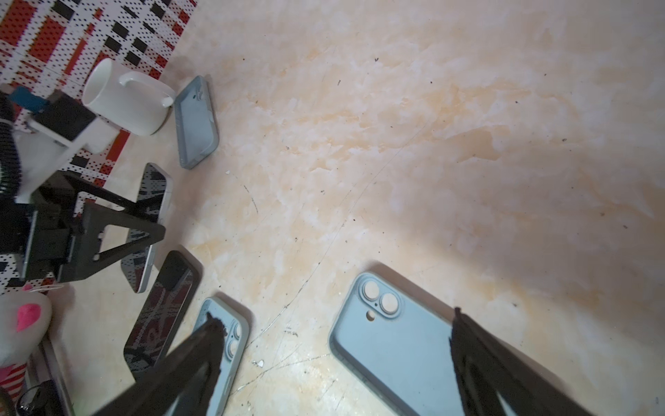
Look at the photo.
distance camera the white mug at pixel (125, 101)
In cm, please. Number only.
37
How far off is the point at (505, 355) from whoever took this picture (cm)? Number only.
7
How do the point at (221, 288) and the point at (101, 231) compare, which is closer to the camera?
point at (101, 231)
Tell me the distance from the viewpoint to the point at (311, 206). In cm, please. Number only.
25
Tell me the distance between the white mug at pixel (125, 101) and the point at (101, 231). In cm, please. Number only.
26
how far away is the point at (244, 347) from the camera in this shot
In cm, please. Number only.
24
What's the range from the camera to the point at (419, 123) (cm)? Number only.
22
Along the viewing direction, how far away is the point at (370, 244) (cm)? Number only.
21
